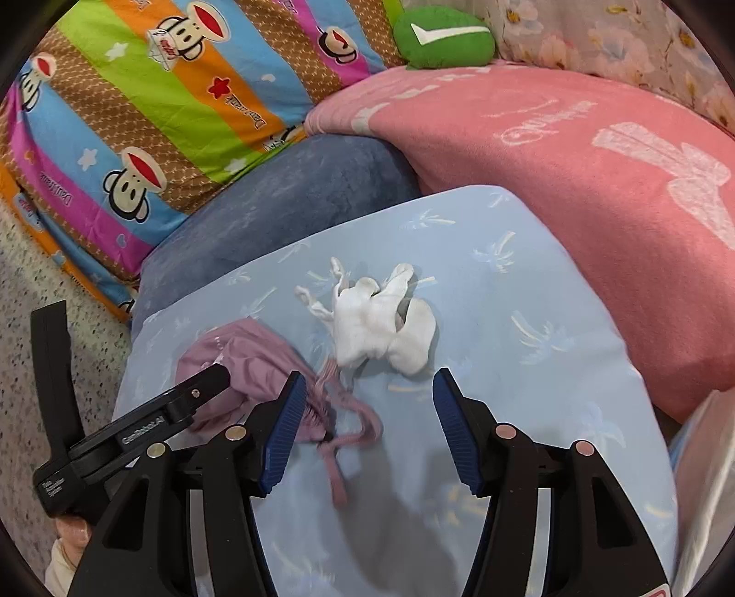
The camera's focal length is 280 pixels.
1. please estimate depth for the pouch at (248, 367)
18.0cm
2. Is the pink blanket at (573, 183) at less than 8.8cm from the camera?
no
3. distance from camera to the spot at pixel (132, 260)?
63.6cm
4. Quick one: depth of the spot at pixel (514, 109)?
31.4cm
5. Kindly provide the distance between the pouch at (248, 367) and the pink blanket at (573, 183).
33.6cm
